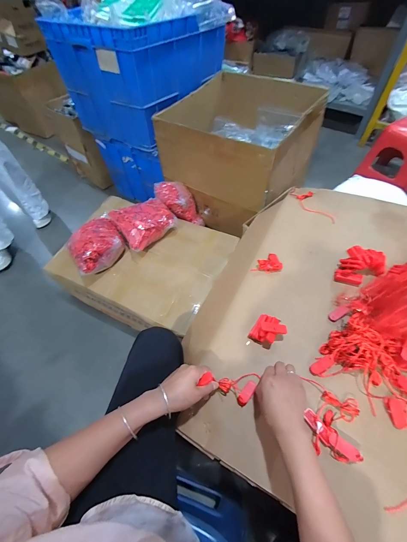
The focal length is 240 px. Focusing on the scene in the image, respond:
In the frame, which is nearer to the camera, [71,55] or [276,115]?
[71,55]

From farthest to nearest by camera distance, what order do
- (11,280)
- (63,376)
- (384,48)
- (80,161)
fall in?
1. (384,48)
2. (80,161)
3. (11,280)
4. (63,376)

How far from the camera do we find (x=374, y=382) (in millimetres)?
474

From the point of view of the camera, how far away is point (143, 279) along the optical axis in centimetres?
89.9

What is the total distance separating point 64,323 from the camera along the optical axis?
1105mm

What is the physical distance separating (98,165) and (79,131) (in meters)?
0.20

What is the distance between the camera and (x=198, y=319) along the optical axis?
651 mm

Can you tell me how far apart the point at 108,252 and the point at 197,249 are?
0.33 metres

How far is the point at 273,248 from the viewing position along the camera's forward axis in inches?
26.93

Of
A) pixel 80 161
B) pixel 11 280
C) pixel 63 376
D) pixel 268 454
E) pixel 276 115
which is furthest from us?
pixel 80 161

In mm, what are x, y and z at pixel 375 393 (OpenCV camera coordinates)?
(334, 238, 473)

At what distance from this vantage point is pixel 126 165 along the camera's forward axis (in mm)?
1299

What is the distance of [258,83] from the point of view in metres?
1.36

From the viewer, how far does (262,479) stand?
0.43 m

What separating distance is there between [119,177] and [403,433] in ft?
5.35

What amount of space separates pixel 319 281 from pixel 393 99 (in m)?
1.60

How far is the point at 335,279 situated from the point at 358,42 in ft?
7.19

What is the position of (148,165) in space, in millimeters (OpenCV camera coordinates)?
(-282, -538, 1248)

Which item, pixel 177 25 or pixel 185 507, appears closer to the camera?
pixel 185 507

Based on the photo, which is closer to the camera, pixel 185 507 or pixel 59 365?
pixel 185 507

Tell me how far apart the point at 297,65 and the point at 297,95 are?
0.76 meters

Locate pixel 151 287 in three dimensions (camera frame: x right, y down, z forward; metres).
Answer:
(-0.190, 0.058, 0.883)

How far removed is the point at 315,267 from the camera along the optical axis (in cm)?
64.0
